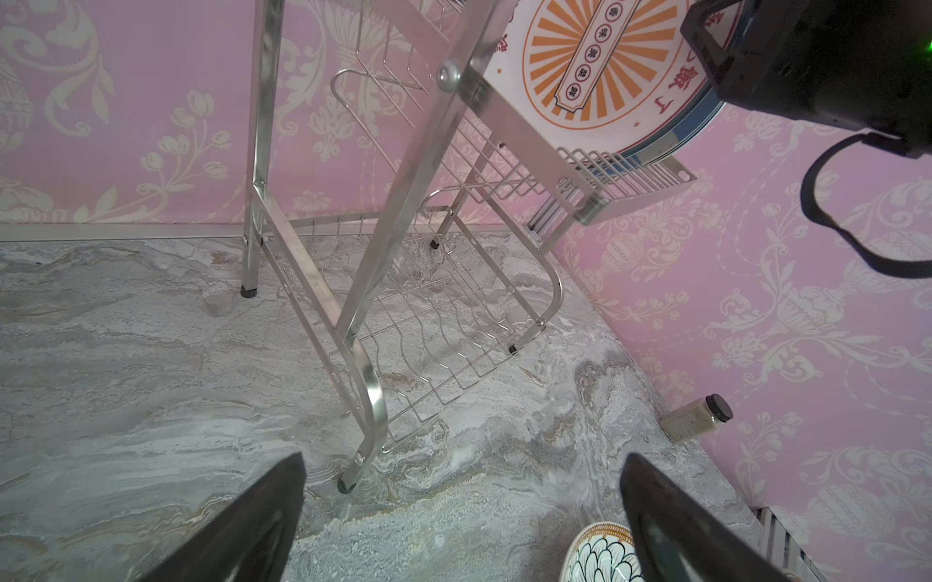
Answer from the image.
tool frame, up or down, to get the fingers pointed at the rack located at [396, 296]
down
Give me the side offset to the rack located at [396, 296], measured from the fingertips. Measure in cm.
9.3 cm left
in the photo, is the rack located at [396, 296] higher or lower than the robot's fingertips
higher
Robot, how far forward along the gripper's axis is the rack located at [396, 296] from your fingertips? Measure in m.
0.369 m
